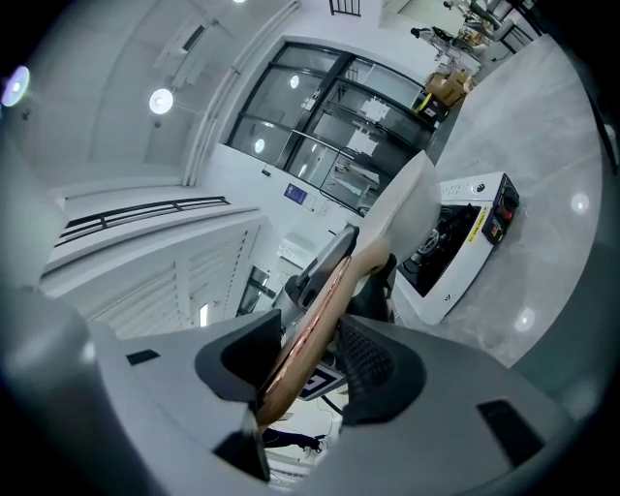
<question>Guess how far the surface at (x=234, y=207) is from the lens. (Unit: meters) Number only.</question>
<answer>2.386</answer>
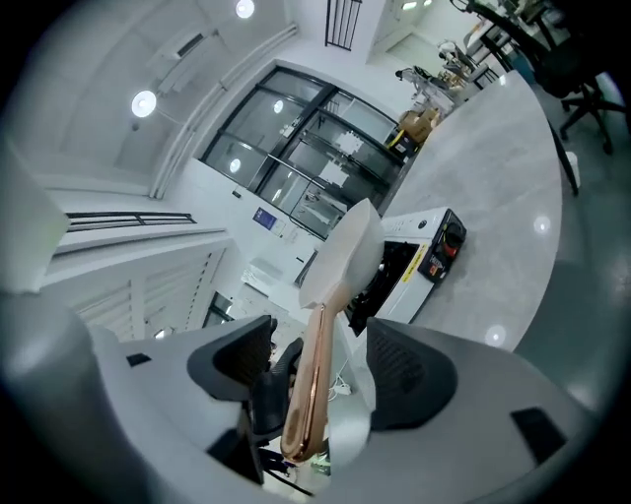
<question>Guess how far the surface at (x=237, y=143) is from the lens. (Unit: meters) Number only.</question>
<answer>2.725</answer>
